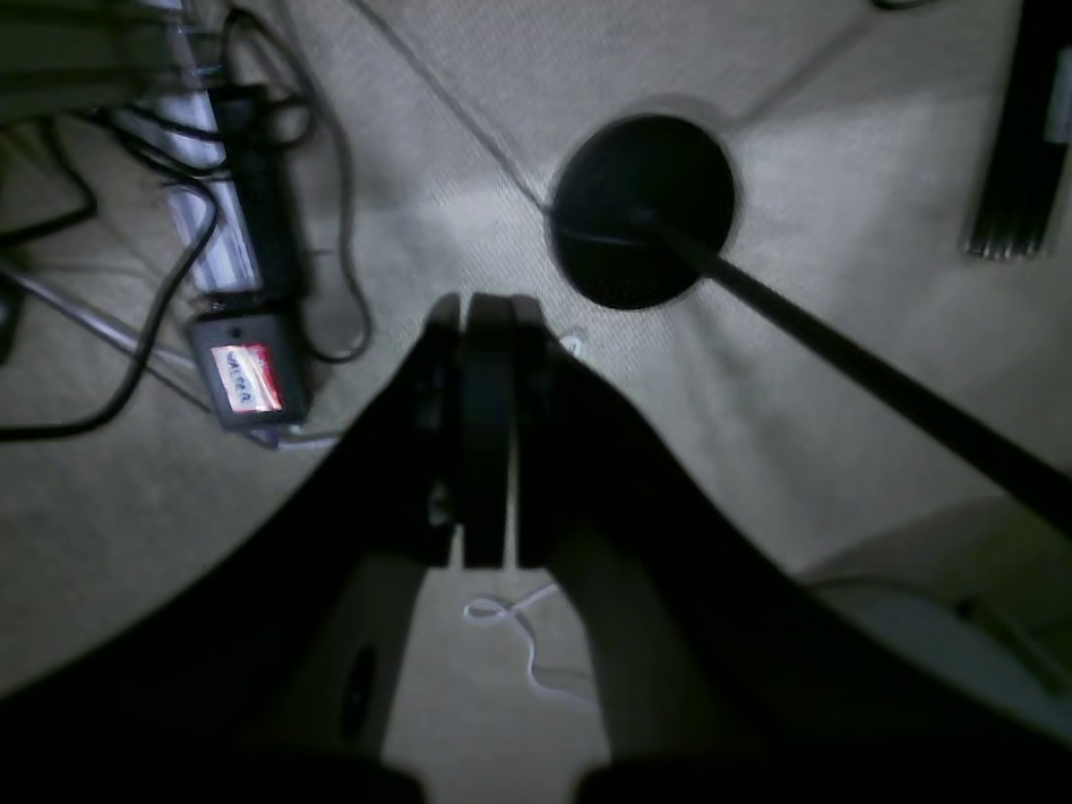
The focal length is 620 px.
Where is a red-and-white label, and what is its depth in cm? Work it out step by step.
Location: (247, 371)
Opposite edges: (238, 346), (257, 412)
Apparent size = √((257 − 238)² + (412 − 346)²) = 69 px
Real size ≈ 7.5 cm
Depth = focal length × real size ÷ apparent size = 620 × 7.5 ÷ 69 = 67.4 cm
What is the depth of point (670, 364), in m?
0.815
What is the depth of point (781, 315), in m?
0.424
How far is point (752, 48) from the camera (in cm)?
63.5
